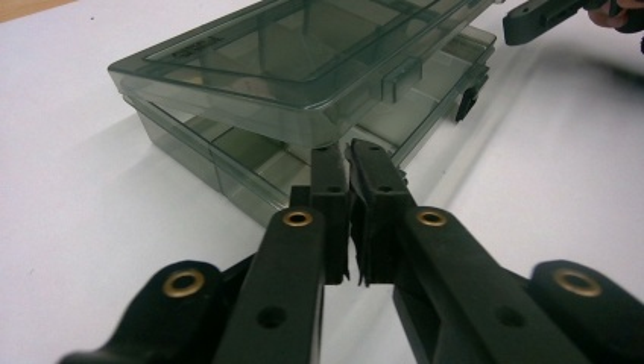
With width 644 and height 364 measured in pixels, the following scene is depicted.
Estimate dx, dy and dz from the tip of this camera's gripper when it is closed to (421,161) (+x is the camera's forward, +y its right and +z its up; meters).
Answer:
(0.089, 0.051, 0.014)

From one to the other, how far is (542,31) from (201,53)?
7.95 inches

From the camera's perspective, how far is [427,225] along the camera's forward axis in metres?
0.074

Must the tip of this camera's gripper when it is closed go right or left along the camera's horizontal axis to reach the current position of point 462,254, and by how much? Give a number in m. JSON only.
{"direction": "right", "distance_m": 0.018}

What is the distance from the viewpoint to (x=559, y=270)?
6.1cm

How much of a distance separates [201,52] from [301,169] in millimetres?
86

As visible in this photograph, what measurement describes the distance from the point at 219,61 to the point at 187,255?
0.357 feet

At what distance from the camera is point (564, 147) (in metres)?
0.218

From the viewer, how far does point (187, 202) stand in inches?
6.68

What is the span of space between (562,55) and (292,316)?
36.3cm

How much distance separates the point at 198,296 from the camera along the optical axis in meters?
0.058

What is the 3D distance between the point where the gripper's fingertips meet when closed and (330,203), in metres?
0.032

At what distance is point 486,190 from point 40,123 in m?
0.268

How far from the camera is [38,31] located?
0.256m

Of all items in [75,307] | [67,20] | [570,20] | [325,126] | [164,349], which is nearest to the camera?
[164,349]

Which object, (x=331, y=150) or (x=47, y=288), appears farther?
(x=47, y=288)

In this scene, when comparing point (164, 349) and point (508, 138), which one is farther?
point (508, 138)

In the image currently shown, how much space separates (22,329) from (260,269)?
13.0cm

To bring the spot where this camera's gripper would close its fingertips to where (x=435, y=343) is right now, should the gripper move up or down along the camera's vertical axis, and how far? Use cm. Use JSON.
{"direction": "down", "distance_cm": 3.1}

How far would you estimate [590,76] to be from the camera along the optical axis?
28.0 centimetres

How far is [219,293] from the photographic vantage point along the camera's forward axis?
2.40 inches

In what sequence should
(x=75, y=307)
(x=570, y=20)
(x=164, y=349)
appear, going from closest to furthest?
(x=164, y=349) → (x=75, y=307) → (x=570, y=20)

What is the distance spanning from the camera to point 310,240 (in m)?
0.069

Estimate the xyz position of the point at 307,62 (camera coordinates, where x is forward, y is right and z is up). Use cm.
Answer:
(20.2, -0.9, 7.3)

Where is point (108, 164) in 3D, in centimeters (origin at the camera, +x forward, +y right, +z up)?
(18.1, -11.8, 1.0)

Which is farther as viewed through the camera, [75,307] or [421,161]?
[421,161]

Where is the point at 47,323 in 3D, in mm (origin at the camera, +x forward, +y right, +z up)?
(129, -108, -56)
